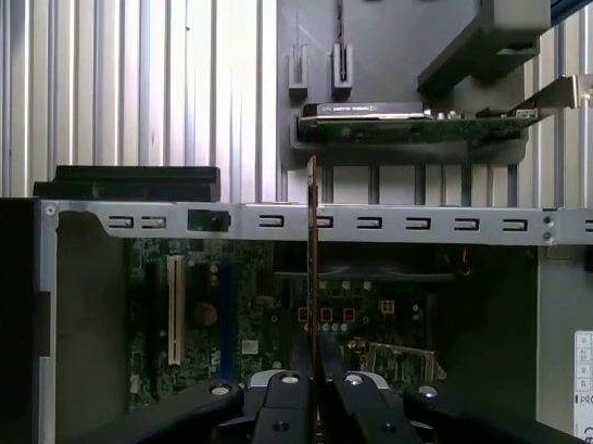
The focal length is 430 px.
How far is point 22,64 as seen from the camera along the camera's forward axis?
355mm

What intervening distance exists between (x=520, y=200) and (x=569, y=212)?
186 mm

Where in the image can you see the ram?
(313, 266)

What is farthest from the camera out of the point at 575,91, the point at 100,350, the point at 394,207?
the point at 100,350

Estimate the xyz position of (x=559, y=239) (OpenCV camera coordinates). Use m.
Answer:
(0.120, 0.008, 0.198)

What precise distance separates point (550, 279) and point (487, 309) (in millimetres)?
61

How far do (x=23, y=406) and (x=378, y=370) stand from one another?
10.00 inches

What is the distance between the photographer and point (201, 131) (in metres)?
0.360

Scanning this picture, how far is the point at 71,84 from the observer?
35.6cm

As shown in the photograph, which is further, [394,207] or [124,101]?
[124,101]

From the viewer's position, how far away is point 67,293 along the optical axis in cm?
26.2

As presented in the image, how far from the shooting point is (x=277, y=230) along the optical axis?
0.637 ft

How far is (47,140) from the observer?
356mm

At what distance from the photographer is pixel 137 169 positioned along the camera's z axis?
22.8 cm

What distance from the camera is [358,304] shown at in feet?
1.163

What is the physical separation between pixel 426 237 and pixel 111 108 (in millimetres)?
289

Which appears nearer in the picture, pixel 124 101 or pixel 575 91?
pixel 575 91

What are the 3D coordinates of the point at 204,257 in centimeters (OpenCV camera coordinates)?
(-7.5, 2.9, 35.0)
